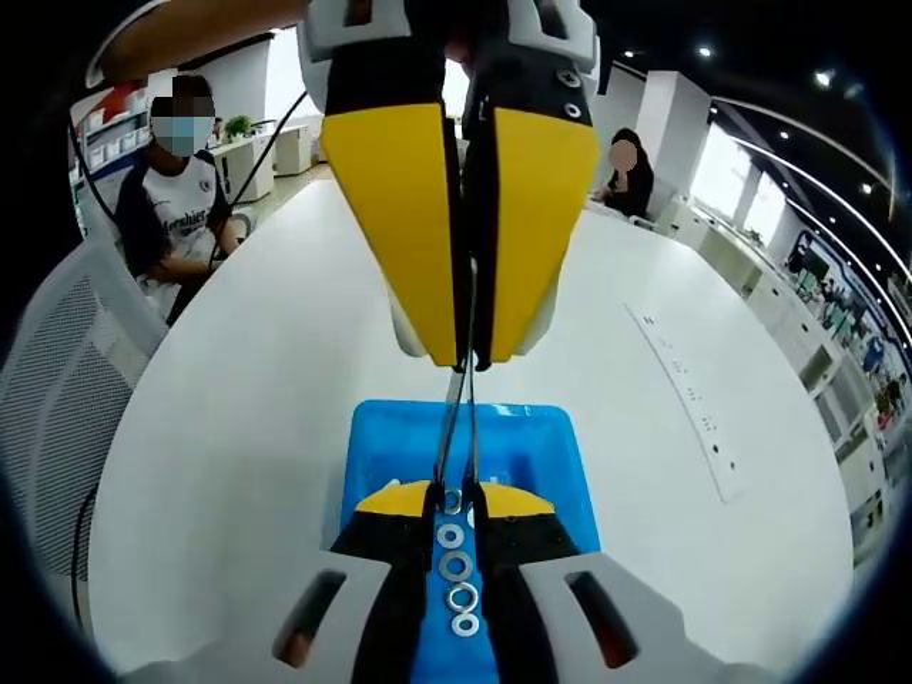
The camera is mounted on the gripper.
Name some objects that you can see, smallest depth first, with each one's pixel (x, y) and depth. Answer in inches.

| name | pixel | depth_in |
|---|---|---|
| blue plastic tray | [535, 449] | 7.2 |
| gray mesh chair | [663, 194] | 64.3 |

